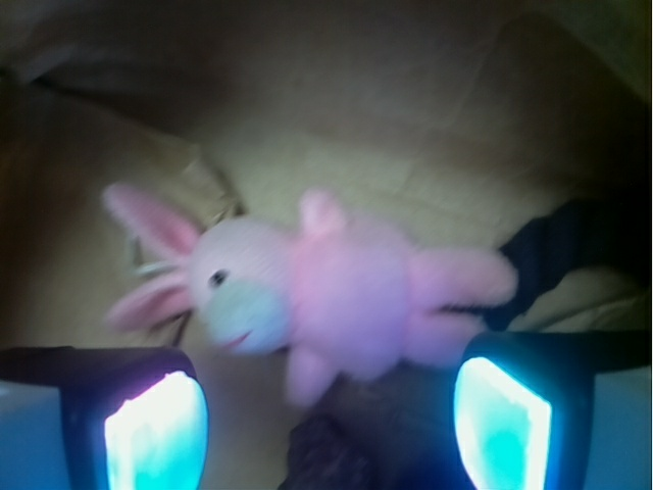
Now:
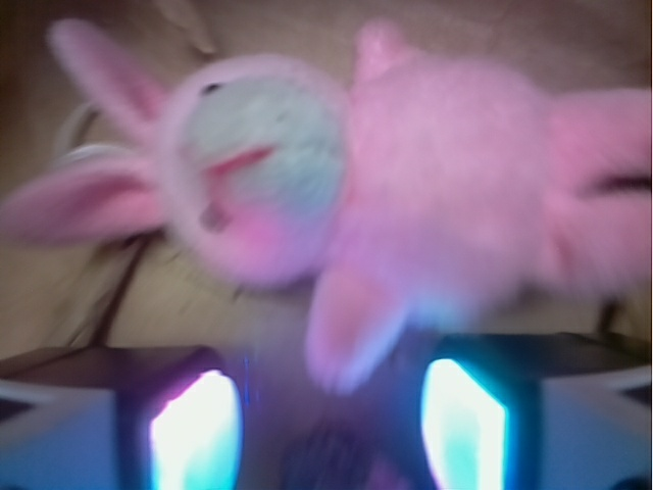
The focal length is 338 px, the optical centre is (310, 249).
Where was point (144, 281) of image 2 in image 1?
[189, 339]
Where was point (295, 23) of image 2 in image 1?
[280, 159]
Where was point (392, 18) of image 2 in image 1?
[346, 153]
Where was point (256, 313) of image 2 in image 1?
[267, 359]
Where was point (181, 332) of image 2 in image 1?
[216, 373]
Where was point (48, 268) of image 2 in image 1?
[122, 333]
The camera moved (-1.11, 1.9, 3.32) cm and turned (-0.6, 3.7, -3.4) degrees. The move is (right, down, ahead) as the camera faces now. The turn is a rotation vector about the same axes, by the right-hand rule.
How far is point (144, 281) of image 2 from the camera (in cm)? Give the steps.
Same point in image 1: (189, 339)
Lens distortion: small
With the camera's turn undone = (189, 339) rotated by (0.6, -3.7, 3.4) degrees = (159, 329)
Shift in y = 329 - 281 = 48 px
Pixels from centre = 329 - 249 = 80 px
Depth = (focal length · move down - pixels from centre · move ahead) / shift = (338 · 1.9 - 80 · 3.32) / 48 = (642.2 - 265.6) / 48 = 376.6 / 48 = 7.8 cm
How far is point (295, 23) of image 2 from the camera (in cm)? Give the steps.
Same point in image 1: (280, 159)
Lens distortion: too large to triangulate
Depth ≈ 7.1 cm
